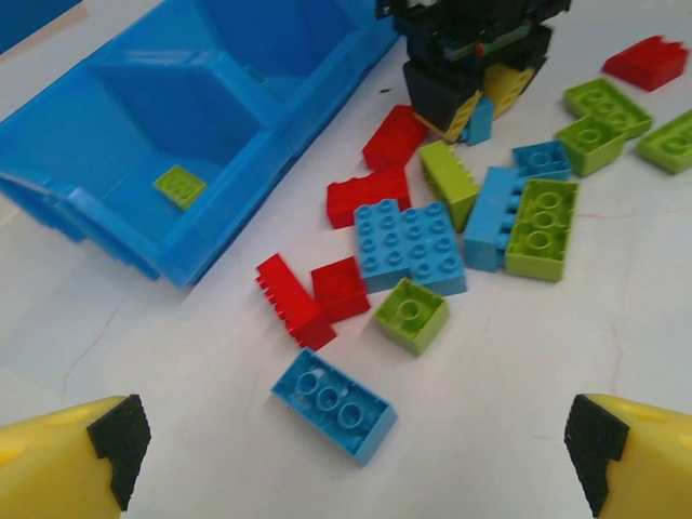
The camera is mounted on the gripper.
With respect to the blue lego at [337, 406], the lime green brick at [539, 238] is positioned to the right in the frame.
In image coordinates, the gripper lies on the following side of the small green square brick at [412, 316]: left.
